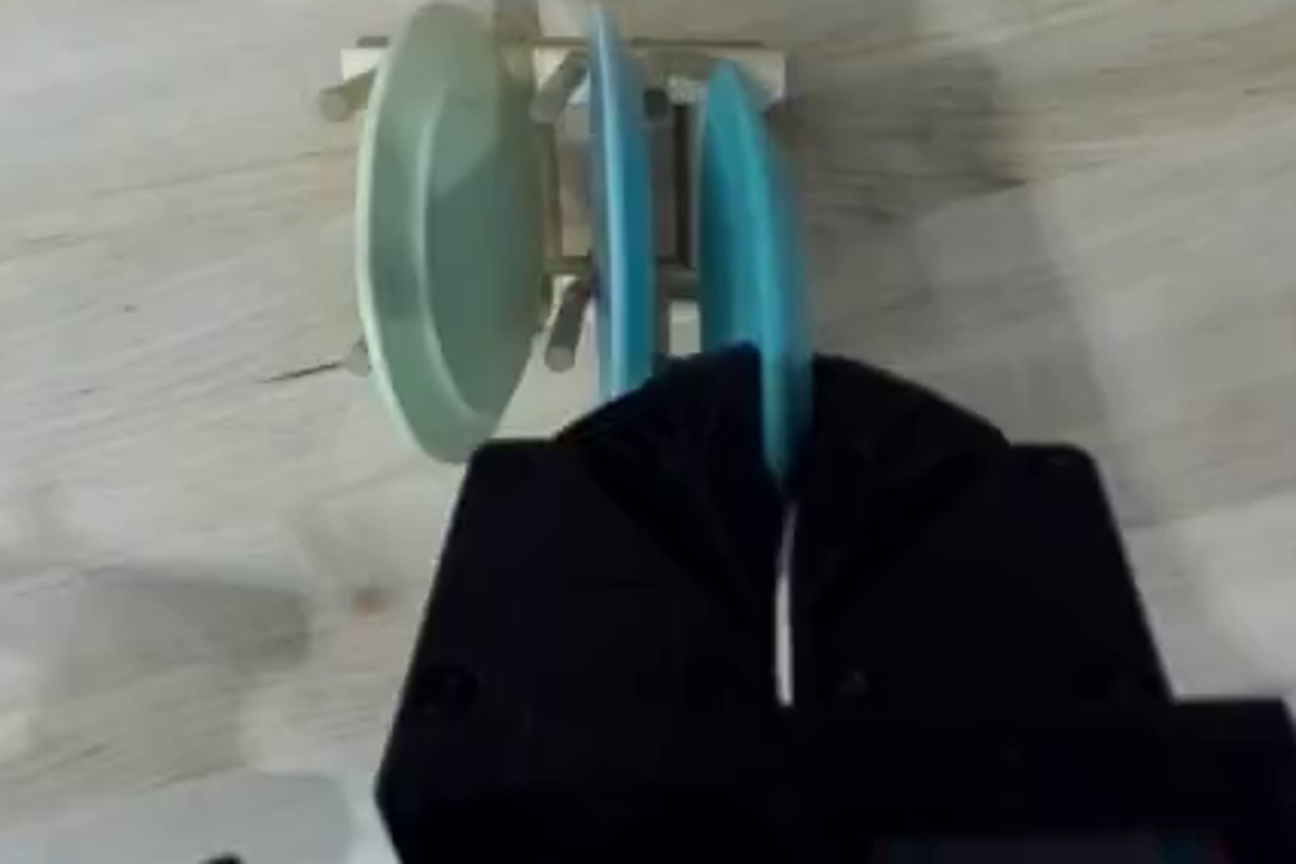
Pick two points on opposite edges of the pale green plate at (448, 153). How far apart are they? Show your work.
True size ~ 10.9 cm
Opposite edges: (450, 4), (450, 457)
Size in the image = 457 - 4 = 453 px
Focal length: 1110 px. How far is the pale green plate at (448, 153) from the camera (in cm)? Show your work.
Distance from the camera = focal length * true size / size in the image = 1110 * 10.9 / 453 = 26.7 cm
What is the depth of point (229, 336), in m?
0.35
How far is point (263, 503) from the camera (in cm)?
36.7
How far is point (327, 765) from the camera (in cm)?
40.0
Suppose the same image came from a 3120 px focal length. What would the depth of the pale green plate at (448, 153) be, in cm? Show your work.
Distance from the camera = focal length * true size / size in the image = 3120 * 10.9 / 453 = 75.1 cm
